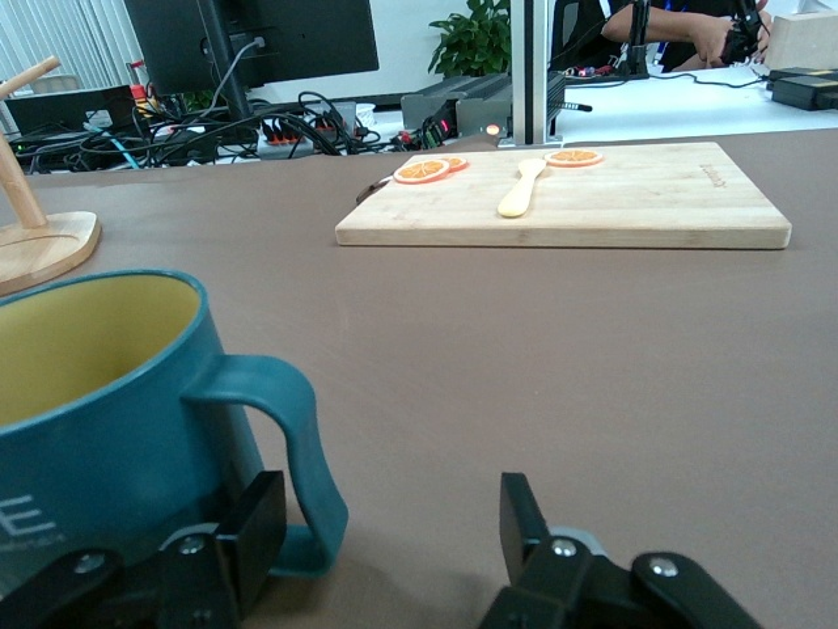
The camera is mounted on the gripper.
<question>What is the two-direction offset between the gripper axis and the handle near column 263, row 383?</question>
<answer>3.0 cm left, then 4.9 cm up</answer>
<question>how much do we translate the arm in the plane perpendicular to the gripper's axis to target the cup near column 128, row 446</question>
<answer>5.6 cm left, then 3.8 cm up</answer>
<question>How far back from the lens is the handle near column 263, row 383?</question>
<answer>12.7 cm</answer>
